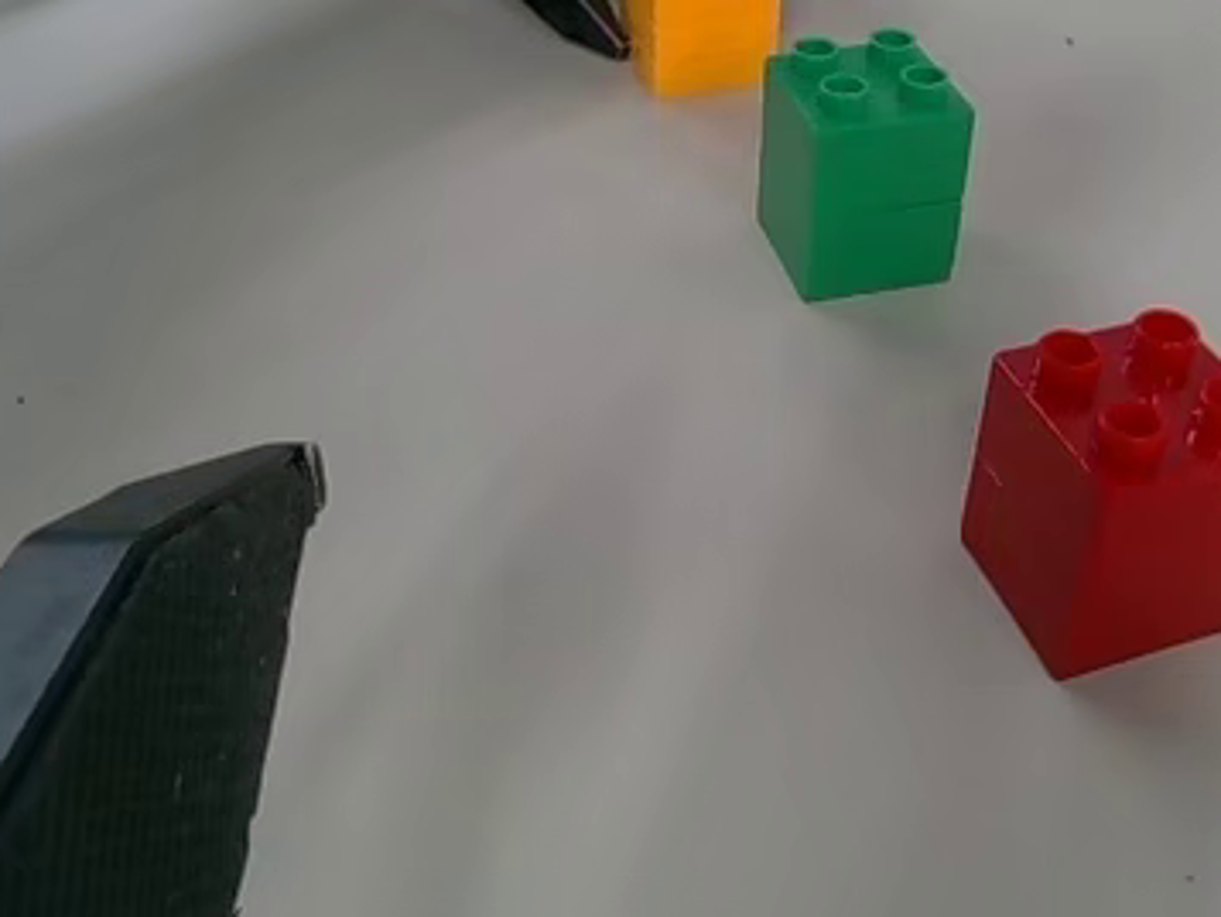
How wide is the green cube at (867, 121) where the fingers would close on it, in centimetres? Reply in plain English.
A grasp on the green cube at (867, 121) requires a jaw opening of about 4.0 cm.

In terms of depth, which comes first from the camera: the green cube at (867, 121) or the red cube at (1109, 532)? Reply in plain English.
Between the green cube at (867, 121) and the red cube at (1109, 532), the lens is nearest to the red cube.

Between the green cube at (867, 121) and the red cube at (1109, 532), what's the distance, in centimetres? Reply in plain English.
The 3D distance between the green cube at (867, 121) and the red cube at (1109, 532) comes to 9.7 cm.

